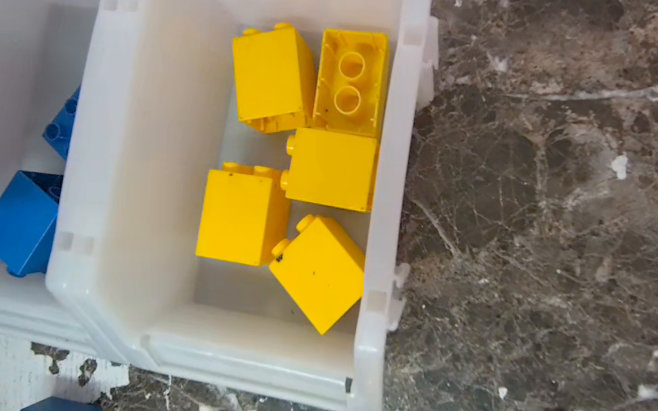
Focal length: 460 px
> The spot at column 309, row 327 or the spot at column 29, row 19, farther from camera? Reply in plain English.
The spot at column 29, row 19 is more distant.
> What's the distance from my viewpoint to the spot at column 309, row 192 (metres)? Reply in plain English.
About 0.212 m from the camera.
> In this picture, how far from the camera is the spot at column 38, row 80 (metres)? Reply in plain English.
Around 0.289 m.
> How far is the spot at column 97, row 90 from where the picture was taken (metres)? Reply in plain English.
Maybe 0.188 m.
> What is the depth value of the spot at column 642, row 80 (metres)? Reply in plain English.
It's 0.205 m away.
